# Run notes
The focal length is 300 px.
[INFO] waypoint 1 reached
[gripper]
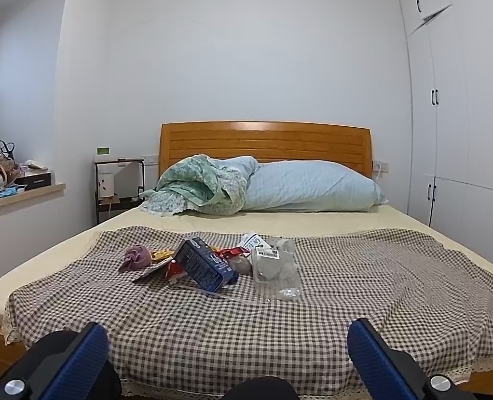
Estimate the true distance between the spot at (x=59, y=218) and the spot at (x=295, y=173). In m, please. 1.62 meters.
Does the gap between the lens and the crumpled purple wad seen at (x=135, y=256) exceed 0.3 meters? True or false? True.
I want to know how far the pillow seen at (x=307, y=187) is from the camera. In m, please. 1.72 meters.
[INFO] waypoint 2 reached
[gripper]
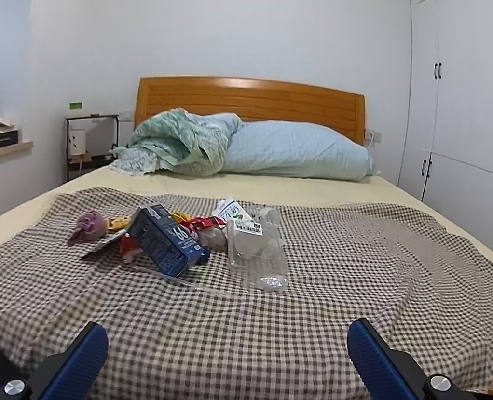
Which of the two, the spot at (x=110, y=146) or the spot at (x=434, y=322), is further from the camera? The spot at (x=110, y=146).
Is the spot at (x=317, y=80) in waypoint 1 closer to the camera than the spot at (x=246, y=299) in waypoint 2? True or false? False.
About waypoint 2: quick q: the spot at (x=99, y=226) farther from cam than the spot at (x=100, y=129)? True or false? False.
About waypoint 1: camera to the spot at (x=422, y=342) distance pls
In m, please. 0.46 meters.
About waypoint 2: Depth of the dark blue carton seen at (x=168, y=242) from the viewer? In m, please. 0.48 meters.
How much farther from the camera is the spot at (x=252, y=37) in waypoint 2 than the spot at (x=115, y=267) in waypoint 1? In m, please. 1.26 meters.
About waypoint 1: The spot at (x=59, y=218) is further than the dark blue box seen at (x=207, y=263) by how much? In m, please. 1.15 meters.
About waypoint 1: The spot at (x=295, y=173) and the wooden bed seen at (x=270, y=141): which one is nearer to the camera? The spot at (x=295, y=173).
